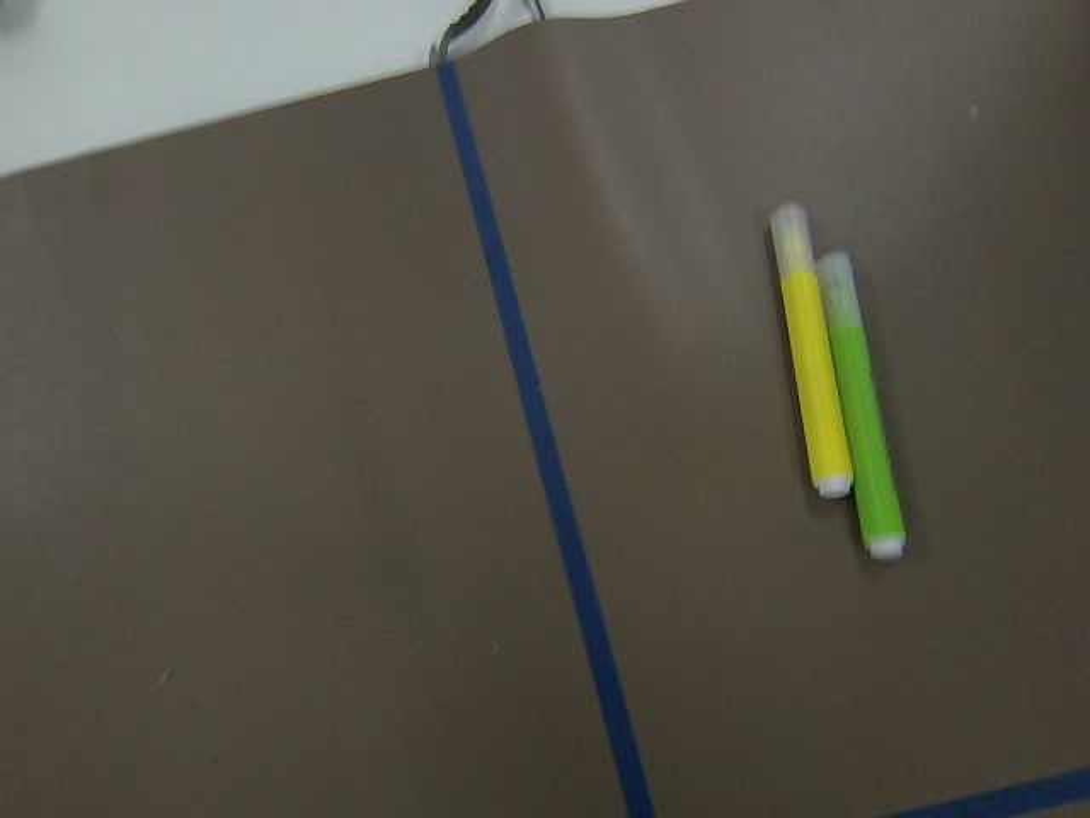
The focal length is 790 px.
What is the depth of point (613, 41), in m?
0.398
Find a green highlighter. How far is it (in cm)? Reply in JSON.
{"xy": [876, 489], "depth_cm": 32.7}
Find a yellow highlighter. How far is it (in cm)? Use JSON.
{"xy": [814, 382], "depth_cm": 34.0}
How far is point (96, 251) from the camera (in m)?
0.425
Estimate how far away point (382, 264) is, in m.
0.396
